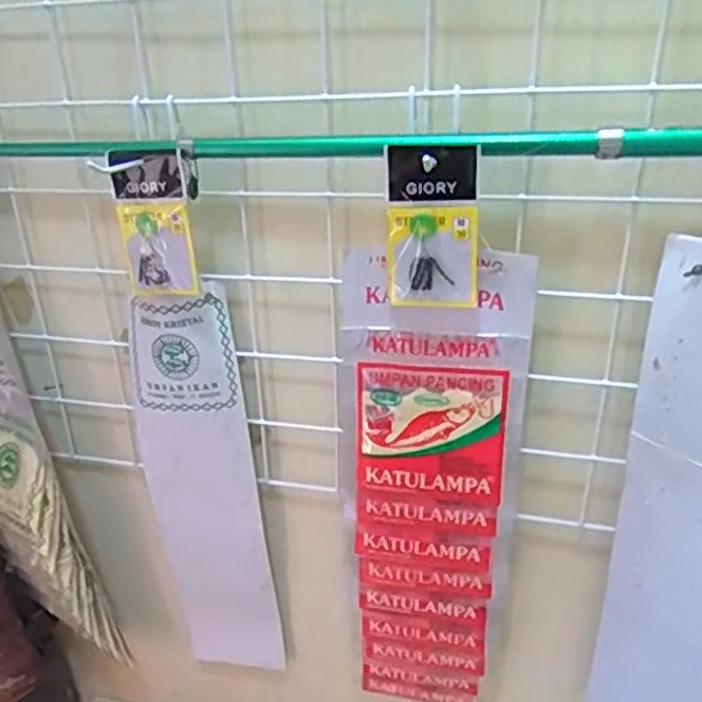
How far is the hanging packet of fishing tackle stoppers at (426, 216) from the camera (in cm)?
41.4
